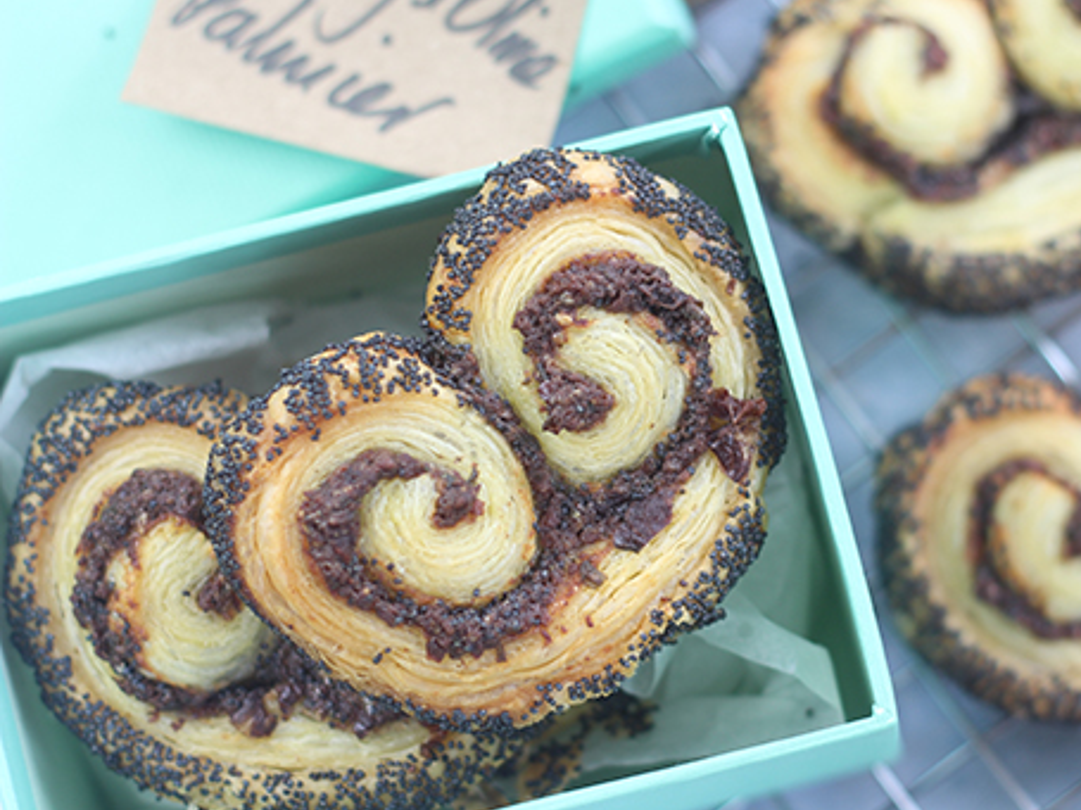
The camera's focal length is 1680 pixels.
Depth check: is point x=873, y=122 in front of the palmier pastry at x=519, y=457 from the camera's point of view?
nope
Point x=386, y=309 and point x=550, y=233: which one is nearer to the camera?
point x=550, y=233
Estimate how far from the lens point x=41, y=381 is. Give it in centimeters. A rough figure will do.
23 centimeters
distance from the palmier pastry at x=519, y=457 to point x=386, y=309? Give it in centimeters. A rough figure will do.
5 centimeters
